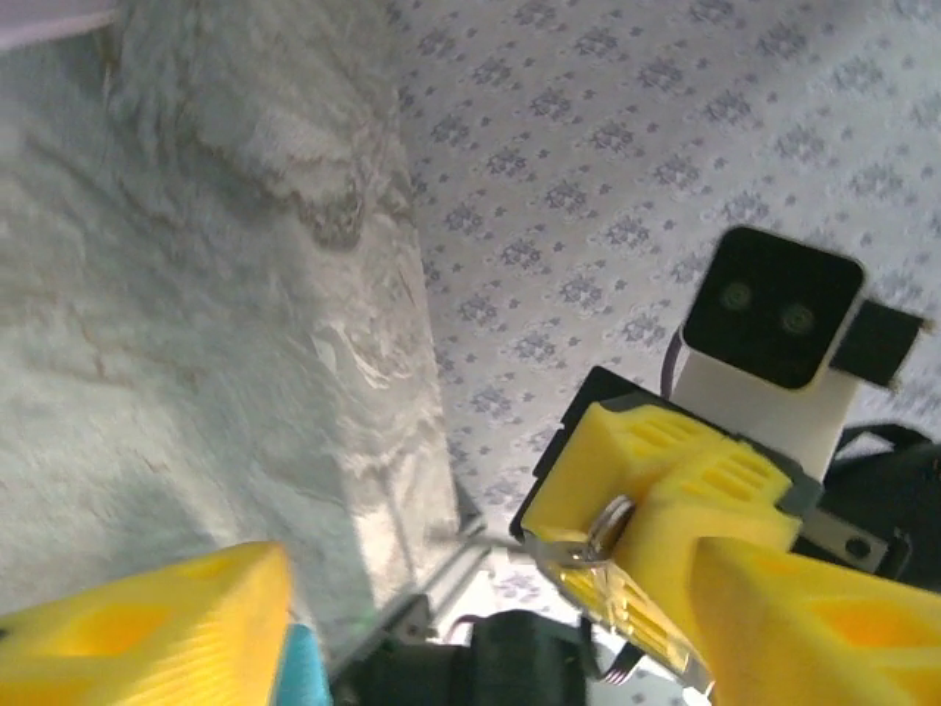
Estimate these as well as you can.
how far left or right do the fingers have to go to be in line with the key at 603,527 0.8 inches to the right, approximately.
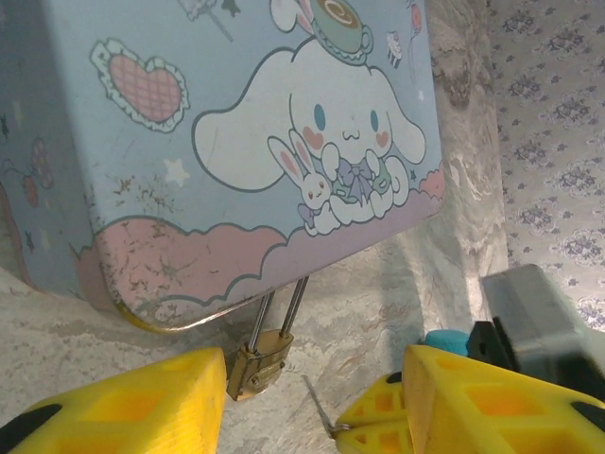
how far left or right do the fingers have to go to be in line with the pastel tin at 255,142 0.6 inches to the left, approximately.
